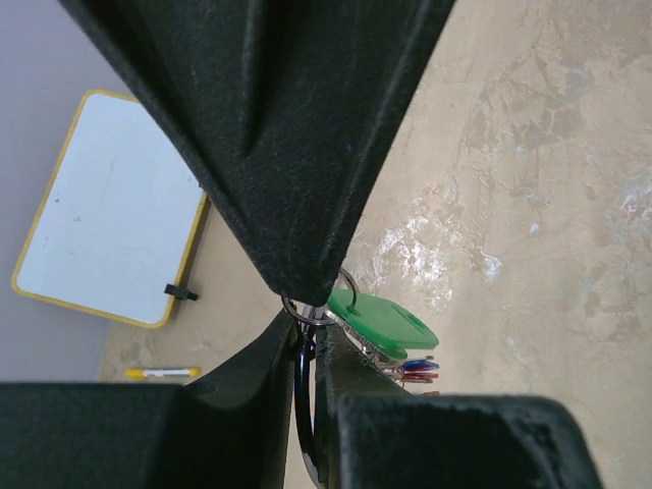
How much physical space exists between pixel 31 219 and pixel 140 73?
60.9cm

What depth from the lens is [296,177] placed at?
70mm

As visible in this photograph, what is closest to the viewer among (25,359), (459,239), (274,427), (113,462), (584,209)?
(113,462)

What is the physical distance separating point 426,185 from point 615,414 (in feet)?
0.786

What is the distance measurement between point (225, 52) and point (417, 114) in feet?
1.301

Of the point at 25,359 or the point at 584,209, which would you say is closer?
the point at 584,209

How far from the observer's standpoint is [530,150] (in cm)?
35.2

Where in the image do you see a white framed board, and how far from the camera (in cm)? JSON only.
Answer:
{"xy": [102, 234], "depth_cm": 52.6}

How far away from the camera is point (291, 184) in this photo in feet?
0.233

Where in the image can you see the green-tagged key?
(383, 322)

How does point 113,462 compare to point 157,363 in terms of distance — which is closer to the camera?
point 113,462

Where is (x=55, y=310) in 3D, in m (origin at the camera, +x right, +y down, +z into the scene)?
(-0.396, 0.089, 0.562)

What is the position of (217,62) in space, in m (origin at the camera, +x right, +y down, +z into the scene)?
(-0.017, -0.028, 0.060)

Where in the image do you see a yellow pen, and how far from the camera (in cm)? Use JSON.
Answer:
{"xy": [163, 374], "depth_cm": 51.4}

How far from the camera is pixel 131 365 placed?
566 millimetres

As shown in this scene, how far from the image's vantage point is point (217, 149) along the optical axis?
0.227 ft

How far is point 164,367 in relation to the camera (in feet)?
1.731

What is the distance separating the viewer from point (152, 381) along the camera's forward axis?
0.529 m

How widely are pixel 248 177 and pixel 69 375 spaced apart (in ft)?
2.166

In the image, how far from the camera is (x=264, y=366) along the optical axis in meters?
0.087
